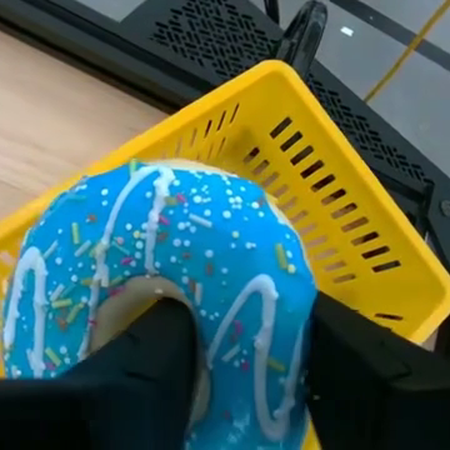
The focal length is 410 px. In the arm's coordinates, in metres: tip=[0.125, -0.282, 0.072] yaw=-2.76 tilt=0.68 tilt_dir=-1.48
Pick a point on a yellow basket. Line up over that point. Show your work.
Yellow basket: at (351, 213)
Spot straight below the gripper: (240, 296)
Error right in the picture ~ 0.059 m
Error up in the picture ~ 0.039 m
Picture right, in the arm's axes = (cos(yaw), sin(yaw)) = (cos(-2.76), sin(-2.76)) = (-0.928, -0.372)
Picture up, in the arm's axes = (-sin(yaw), cos(yaw)) = (0.372, -0.928)
Move = error right * picture right + error up * picture up = 0.059 * (-0.928, -0.372) + 0.039 * (0.372, -0.928) = (-0.040, -0.058) m
Target = tip + move = (0.125, -0.282) + (-0.040, -0.058) = (0.085, -0.340) m
Distance to move = sqrt((-0.040)**2 + (-0.058)**2) = 0.070 m
Lined up before the move (within 0.02 m)? 0.070 >= 0.02, so no
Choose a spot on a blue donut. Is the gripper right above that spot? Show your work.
Blue donut: at (163, 281)
Spot straight below the gripper: (240, 296)
Error right in the picture ~ -0.023 m
Error up in the picture ~ 0.001 m
Picture right, in the arm's axes = (cos(yaw), sin(yaw)) = (cos(-2.76), sin(-2.76)) = (-0.928, -0.372)
Picture up, in the arm's axes = (-sin(yaw), cos(yaw)) = (0.372, -0.928)
Move = error right * picture right + error up * picture up = -0.023 * (-0.928, -0.372) + 0.001 * (0.372, -0.928) = (0.022, 0.008) m
Target = tip + move = (0.125, -0.282) + (0.022, 0.008) = (0.147, -0.274) m
Distance to move = sqrt(0.022**2 + 0.008**2) = 0.023 m
Lined up (within 0.02 m)? 0.023 >= 0.02, so no
